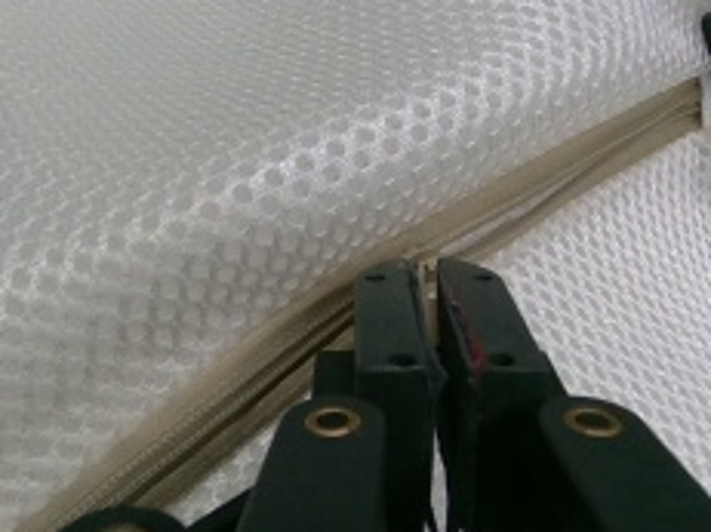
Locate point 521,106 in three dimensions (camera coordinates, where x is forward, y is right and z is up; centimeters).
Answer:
(11.7, 2.9, 2.8)

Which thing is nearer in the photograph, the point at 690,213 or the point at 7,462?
the point at 7,462

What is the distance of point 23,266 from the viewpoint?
9.9cm

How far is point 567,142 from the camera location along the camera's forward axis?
136 millimetres

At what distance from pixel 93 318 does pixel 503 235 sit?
75mm

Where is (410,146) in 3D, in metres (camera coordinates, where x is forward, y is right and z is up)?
(0.104, 0.009, 0.019)

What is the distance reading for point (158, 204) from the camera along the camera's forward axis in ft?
0.343

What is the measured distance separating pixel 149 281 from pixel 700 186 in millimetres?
137

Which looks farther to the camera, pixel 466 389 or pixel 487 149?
pixel 487 149

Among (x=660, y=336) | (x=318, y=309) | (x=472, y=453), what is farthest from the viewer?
(x=660, y=336)

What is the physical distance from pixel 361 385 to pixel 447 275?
0.099ft

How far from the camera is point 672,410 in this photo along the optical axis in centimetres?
12.9

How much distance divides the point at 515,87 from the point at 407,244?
3.6 cm

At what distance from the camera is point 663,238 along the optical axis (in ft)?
0.509

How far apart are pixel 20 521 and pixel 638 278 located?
124 mm

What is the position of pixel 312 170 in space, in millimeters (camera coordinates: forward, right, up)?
(99, -6, 14)

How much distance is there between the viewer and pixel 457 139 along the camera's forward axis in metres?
0.107

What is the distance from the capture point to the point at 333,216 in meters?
0.099

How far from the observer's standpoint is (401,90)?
120mm

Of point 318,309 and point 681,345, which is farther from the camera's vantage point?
point 681,345

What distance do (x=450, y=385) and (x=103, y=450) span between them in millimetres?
49

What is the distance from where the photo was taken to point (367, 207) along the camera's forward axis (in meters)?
0.101

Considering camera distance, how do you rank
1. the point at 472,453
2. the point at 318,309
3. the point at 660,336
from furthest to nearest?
the point at 660,336, the point at 318,309, the point at 472,453
